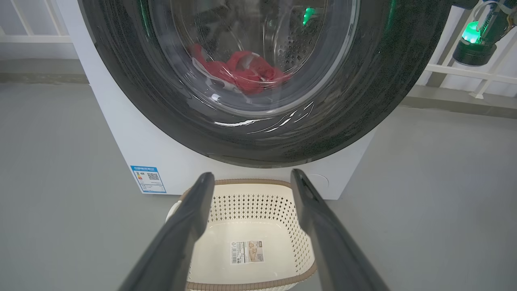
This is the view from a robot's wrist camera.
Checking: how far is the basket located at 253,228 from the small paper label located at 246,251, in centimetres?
around 6 centimetres
